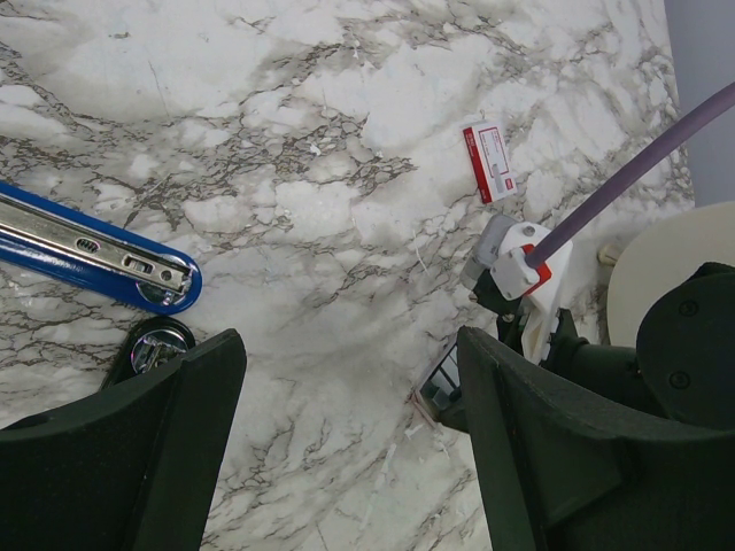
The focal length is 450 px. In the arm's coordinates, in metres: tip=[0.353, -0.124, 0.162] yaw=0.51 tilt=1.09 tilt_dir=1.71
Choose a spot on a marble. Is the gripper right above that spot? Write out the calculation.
Marble: at (273, 138)
Where the gripper would land: (220, 333)
Gap right in the image ≈ 0.030 m
Gap up in the image ≈ 0.126 m
Image right, in the arm's axes = (cos(yaw), sin(yaw)) = (cos(0.51), sin(0.51)) = (0.873, 0.488)
Image up, in the arm's axes = (-sin(yaw), cos(yaw)) = (-0.488, 0.873)
Move = gap right × image right + gap up × image up = 0.030 × (0.873, 0.488) + 0.126 × (-0.488, 0.873) = (-0.035, 0.125) m
New position = tip + move = (0.353, -0.124) + (-0.035, 0.125) = (0.318, 0.001) m
Distance to move = √((-0.035)² + 0.125²) = 0.130 m
Lined up (within 0.02 m)? 0.130 ≥ 0.02, so no
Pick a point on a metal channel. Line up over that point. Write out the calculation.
Metal channel: at (37, 226)
Where the gripper would land: (220, 333)
Gap right in the image ≈ -0.091 m
Gap up in the image ≈ 0.049 m
Image right, in the arm's axes = (cos(yaw), sin(yaw)) = (cos(0.51), sin(0.51)) = (0.873, 0.488)
Image up, in the arm's axes = (-sin(yaw), cos(yaw)) = (-0.488, 0.873)
Move = gap right × image right + gap up × image up = -0.091 × (0.873, 0.488) + 0.049 × (-0.488, 0.873) = (-0.103, -0.002) m
New position = tip + move = (0.353, -0.124) + (-0.103, -0.002) = (0.250, -0.126) m
Distance to move = √((-0.103)² + (-0.002)²) = 0.103 m
Lined up before moving (within 0.02 m)? 0.103 ≥ 0.02, so no
